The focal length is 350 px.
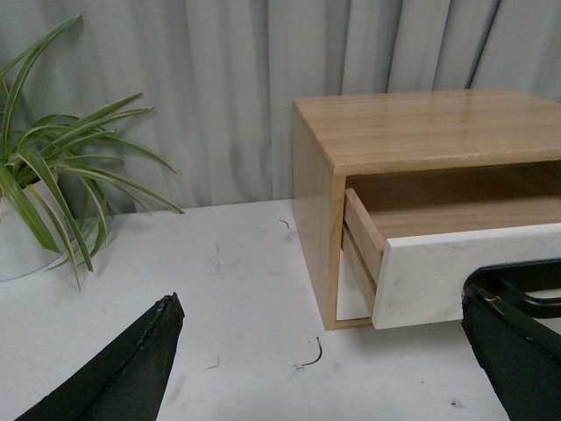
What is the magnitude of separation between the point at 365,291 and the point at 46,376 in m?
0.343

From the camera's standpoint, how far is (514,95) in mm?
520

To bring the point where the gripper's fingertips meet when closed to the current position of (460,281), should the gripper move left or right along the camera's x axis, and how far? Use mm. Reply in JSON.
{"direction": "right", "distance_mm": 114}

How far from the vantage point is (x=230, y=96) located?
21.75 inches

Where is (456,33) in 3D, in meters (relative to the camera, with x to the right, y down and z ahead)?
(0.272, -0.281, 0.535)

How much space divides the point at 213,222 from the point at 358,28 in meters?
0.389

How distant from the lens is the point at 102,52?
0.494m

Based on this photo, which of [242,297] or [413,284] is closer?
[413,284]

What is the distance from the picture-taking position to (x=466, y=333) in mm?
102

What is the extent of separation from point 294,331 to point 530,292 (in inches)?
9.67

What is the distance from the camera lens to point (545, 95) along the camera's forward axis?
60.5cm

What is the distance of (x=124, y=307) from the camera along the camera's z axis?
0.447 metres

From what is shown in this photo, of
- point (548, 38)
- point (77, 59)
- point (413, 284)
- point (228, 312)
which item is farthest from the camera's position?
point (548, 38)

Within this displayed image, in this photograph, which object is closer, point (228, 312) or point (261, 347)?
point (261, 347)

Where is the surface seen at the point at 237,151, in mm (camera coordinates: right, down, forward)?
(-74, -112, 611)

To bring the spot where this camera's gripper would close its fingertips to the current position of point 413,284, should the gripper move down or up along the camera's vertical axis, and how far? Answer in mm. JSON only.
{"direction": "down", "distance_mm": 25}

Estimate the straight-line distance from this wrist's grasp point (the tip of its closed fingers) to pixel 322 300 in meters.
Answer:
0.318

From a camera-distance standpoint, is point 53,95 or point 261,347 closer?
point 261,347

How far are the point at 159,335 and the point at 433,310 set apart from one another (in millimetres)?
220

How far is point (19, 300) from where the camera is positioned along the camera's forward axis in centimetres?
46.0

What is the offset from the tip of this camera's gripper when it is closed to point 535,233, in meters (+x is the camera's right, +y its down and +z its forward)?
(0.154, -0.010, 0.120)

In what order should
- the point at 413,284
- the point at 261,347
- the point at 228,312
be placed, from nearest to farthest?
1. the point at 413,284
2. the point at 261,347
3. the point at 228,312

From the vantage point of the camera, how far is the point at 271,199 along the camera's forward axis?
686 millimetres

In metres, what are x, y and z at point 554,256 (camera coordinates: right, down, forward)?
(0.185, 0.028, 0.234)

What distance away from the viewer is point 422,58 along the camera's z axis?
54.2 centimetres

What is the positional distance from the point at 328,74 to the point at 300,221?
238 mm

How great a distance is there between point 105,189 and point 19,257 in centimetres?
17.6
